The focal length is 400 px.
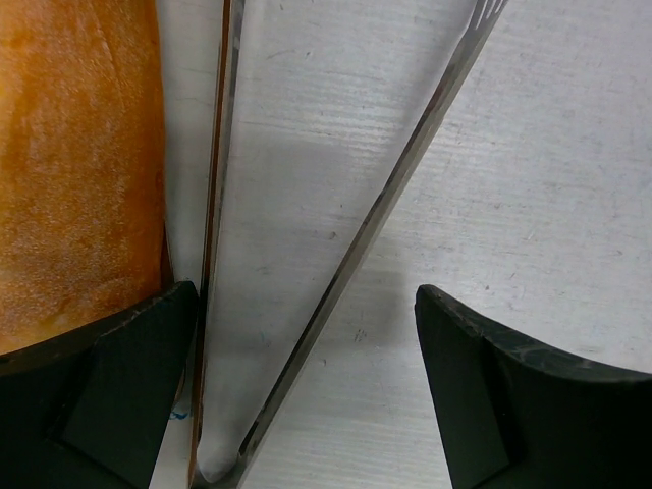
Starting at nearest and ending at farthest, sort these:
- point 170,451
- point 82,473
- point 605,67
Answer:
point 82,473, point 605,67, point 170,451

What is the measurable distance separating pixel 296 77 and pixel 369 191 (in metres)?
0.052

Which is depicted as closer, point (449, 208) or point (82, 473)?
point (82, 473)

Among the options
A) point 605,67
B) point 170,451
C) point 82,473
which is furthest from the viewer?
point 170,451

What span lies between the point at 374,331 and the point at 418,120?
3.49 inches

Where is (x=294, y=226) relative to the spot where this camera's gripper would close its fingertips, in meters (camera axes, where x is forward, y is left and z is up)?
(0.014, 0.004, 0.026)

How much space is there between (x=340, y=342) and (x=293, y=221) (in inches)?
2.22

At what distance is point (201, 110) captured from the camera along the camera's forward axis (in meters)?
0.154

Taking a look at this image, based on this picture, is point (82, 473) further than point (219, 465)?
No

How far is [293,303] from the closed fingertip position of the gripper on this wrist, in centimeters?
2.2

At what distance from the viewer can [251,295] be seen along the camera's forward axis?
169 mm

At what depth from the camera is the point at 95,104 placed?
10.9cm

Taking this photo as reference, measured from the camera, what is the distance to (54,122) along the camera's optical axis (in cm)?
10.4

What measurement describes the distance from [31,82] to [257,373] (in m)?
0.132

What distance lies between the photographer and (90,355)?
84 mm

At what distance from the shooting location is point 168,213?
0.160m

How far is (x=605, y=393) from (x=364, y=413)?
14.3 cm

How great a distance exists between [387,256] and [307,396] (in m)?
0.073

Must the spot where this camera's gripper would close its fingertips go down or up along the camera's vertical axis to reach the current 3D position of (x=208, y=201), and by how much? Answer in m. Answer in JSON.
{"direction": "up", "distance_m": 0.036}

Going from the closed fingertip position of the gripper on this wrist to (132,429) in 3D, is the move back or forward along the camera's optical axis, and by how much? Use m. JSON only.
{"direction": "back", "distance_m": 0.047}

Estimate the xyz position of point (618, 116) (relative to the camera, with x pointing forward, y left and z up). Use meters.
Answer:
(0.156, -0.119, 0.052)

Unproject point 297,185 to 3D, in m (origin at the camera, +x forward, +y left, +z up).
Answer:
(0.160, 0.008, 0.025)

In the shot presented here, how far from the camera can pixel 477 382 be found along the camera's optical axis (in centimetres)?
9.2

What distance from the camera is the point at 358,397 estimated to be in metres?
0.179

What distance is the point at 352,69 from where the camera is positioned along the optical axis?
15.2cm

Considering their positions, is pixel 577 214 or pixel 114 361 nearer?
pixel 114 361

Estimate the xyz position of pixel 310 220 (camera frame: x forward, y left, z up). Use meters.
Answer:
(0.163, 0.003, 0.011)
